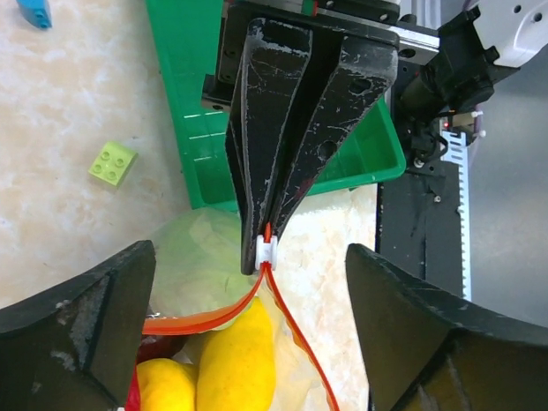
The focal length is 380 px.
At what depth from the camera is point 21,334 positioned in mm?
62

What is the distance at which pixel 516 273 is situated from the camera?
522 mm

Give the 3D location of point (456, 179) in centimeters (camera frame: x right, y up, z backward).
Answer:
(24.5, 3.5, -53.1)

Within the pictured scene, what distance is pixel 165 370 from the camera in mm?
281

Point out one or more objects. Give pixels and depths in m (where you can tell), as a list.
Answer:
- blue block (33, 9)
- lime block (113, 162): 0.388 m

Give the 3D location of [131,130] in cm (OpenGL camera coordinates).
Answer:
(-16.2, 8.5, -42.1)

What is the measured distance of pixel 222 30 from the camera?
0.138 metres

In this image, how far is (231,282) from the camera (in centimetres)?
27.5

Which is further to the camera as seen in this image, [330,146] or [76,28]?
[76,28]

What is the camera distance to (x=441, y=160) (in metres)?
0.531

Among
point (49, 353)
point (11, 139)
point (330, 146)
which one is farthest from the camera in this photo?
point (11, 139)

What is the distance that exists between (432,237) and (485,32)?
239 millimetres

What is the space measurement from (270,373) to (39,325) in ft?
0.851

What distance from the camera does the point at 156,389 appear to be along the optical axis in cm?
26.9

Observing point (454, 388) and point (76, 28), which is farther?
point (76, 28)

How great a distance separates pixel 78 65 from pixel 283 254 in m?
0.321

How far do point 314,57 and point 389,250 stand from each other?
37.8cm

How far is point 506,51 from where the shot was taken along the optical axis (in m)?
0.376
